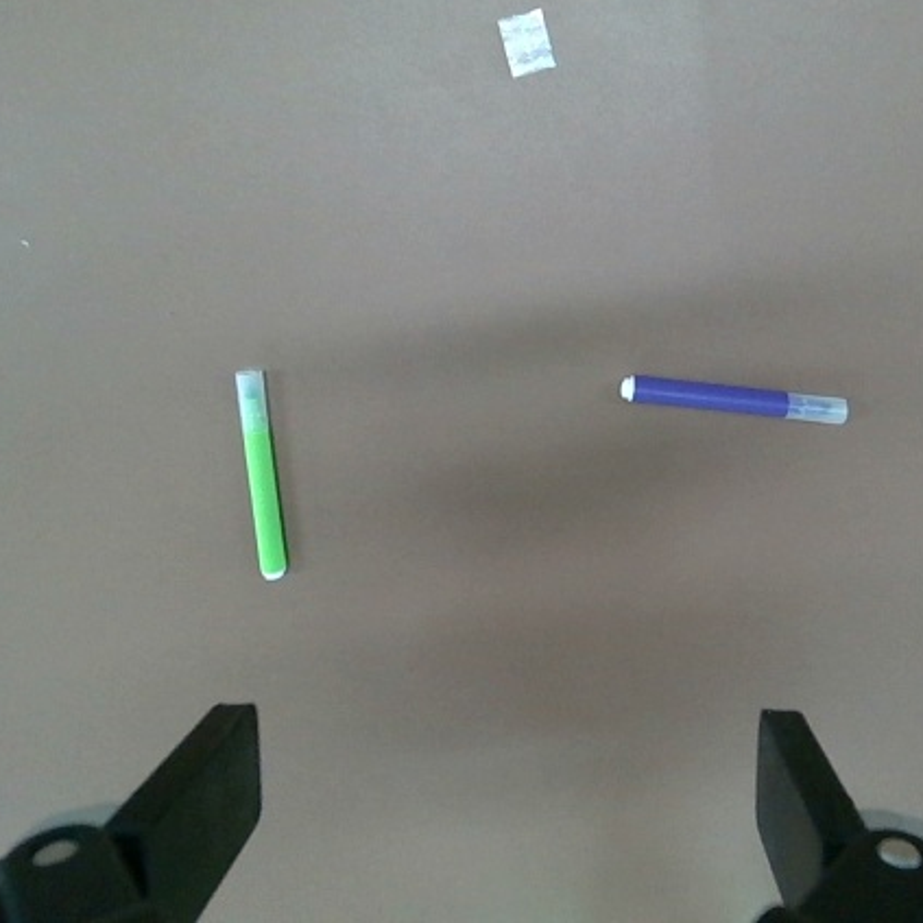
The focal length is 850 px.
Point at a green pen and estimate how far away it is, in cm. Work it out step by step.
Position in the image: (269, 535)
Endpoints: (249, 369), (275, 579)
Apparent size = sqrt((275 - 249)^2 + (579 - 369)^2) = 212 px
True size: about 13.3 cm
Depth = focal length * true size / apparent size = 850 * 13.3 / 212 = 53.3 cm
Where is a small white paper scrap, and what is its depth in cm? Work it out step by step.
Position in the image: (522, 33)
Endpoints: (519, 16), (534, 71)
Apparent size = sqrt((534 - 519)^2 + (71 - 16)^2) = 57 px
True size: about 2.8 cm
Depth = focal length * true size / apparent size = 850 * 2.8 / 57 = 41.8 cm
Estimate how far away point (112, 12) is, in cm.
44.2
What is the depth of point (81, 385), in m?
0.50
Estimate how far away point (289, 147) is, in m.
0.46
